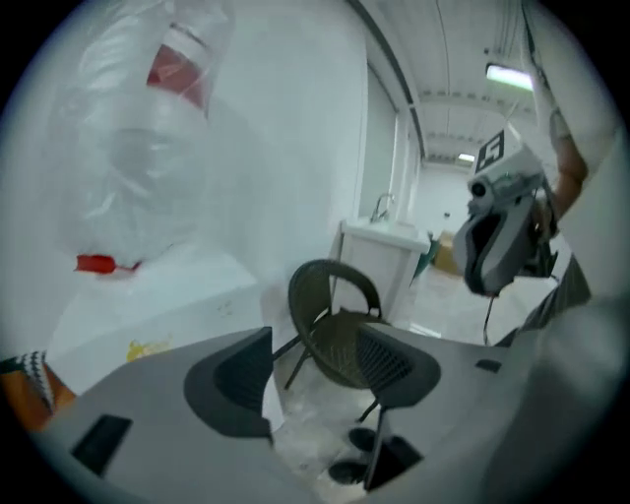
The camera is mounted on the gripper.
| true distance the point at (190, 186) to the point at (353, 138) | 93 centimetres. |
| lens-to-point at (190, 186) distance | 30 centimetres. |
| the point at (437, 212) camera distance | 385 centimetres. |
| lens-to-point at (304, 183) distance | 60 centimetres. |
